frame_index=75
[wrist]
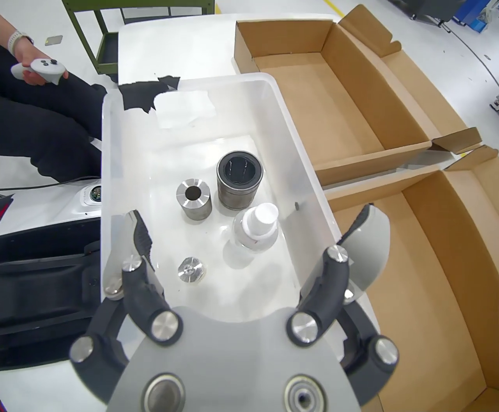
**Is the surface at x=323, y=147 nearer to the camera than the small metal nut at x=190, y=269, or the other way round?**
the small metal nut at x=190, y=269

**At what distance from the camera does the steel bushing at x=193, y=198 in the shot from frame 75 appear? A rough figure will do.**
0.22 m

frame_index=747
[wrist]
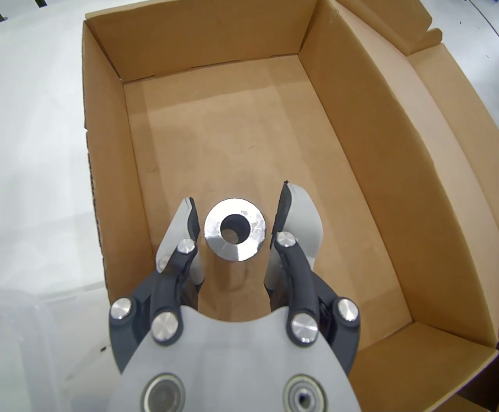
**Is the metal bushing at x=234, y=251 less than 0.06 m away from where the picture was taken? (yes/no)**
no

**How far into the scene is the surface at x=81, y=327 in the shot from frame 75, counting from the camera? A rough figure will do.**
0.46 m

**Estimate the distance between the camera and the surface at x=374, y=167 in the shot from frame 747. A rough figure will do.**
0.16 m

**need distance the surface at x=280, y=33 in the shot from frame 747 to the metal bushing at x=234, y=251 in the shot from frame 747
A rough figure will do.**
0.22 m

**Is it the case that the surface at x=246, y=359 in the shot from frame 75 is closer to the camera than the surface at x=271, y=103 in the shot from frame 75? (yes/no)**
yes

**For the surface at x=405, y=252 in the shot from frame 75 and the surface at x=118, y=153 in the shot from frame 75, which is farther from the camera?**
the surface at x=405, y=252 in the shot from frame 75

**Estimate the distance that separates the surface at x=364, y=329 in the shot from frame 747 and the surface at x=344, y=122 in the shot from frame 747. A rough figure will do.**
0.19 m

